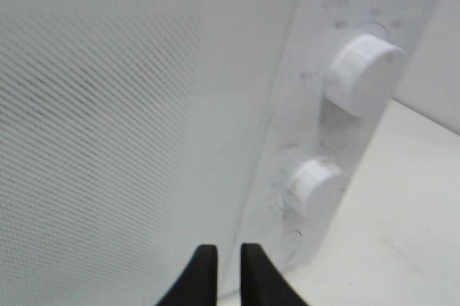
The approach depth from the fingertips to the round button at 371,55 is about 0.083 metres.
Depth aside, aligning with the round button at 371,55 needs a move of 0.066 metres right and 0.059 metres up.
